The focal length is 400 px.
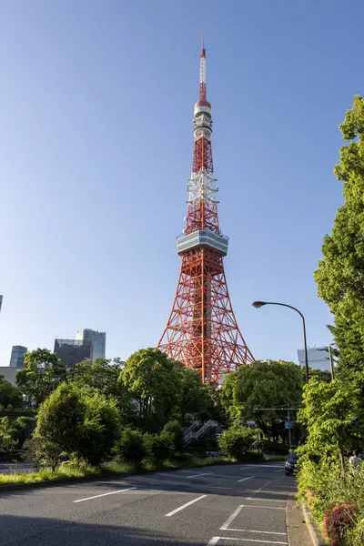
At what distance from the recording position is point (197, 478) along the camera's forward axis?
703 inches

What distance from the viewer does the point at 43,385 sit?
45719 mm

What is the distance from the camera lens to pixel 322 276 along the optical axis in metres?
16.8

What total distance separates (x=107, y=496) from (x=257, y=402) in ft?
111

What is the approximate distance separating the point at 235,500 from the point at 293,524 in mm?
3541

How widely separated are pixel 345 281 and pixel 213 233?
5809 cm

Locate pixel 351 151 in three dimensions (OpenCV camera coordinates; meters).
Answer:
(6.26, -4.48, 14.77)

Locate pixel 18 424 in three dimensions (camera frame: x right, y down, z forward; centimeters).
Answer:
(-1485, 1377, 3638)

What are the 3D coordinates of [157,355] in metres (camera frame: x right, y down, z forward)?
(-2.68, 9.15, 44.47)

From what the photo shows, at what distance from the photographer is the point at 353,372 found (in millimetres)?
18438

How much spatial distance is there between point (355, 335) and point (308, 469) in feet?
34.8

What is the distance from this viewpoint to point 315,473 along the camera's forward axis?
335 inches

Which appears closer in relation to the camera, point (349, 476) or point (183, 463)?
point (349, 476)

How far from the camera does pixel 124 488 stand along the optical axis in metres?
12.9

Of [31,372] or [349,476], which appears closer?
[349,476]

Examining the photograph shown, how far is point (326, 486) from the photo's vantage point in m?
7.68

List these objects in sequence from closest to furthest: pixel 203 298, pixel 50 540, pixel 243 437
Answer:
pixel 50 540 < pixel 243 437 < pixel 203 298

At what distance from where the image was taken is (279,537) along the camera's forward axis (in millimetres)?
7359

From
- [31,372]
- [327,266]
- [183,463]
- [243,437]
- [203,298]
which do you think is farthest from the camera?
[203,298]

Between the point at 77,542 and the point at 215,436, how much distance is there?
42.4 meters

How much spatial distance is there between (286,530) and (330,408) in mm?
2627

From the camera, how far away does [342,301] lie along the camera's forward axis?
50.7 ft

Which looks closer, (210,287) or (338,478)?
(338,478)
